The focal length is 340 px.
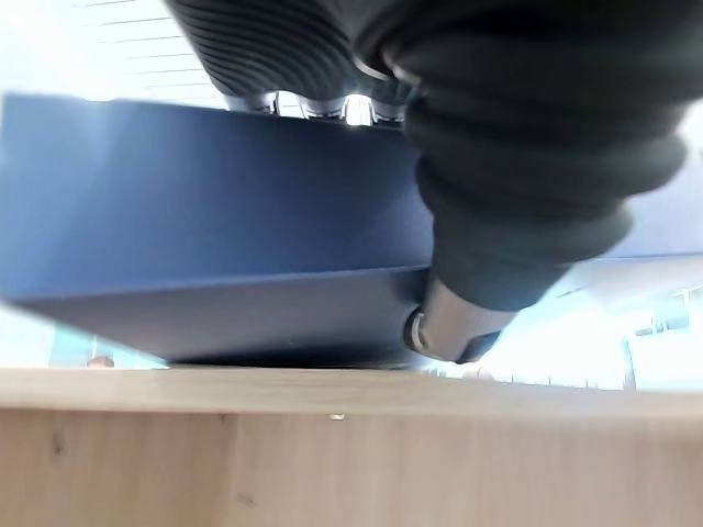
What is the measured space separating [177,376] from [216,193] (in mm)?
89

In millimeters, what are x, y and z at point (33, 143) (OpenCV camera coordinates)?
(-76, -32, 79)

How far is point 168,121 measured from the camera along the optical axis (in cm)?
8.9

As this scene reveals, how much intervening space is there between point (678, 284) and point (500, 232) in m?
0.149

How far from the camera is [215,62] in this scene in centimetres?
7.6

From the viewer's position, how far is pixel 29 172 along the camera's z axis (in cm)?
7.7

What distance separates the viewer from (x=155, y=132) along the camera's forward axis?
8.7 cm

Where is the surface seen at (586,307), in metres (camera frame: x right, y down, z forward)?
(0.115, 0.013, 0.176)

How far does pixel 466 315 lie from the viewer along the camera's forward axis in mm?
91

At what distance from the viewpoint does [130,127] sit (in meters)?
0.084

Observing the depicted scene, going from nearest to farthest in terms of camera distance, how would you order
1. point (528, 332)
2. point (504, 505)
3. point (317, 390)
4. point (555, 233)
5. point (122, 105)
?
point (555, 233) < point (122, 105) < point (317, 390) < point (528, 332) < point (504, 505)

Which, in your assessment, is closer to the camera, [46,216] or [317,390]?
[46,216]

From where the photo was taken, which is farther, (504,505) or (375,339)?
(504,505)

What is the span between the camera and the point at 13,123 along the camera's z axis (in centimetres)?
8.1

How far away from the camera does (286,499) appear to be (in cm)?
36.0

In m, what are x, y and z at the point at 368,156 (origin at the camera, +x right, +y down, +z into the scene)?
(0.003, -0.036, 0.099)

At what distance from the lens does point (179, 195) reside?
8.4cm

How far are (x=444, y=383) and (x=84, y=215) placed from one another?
0.132 meters

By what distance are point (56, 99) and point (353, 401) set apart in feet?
0.439

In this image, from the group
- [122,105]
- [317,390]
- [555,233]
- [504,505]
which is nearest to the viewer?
[555,233]

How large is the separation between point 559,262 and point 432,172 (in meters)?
0.031

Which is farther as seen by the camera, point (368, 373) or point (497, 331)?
point (368, 373)

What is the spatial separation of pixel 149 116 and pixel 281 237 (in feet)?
0.148
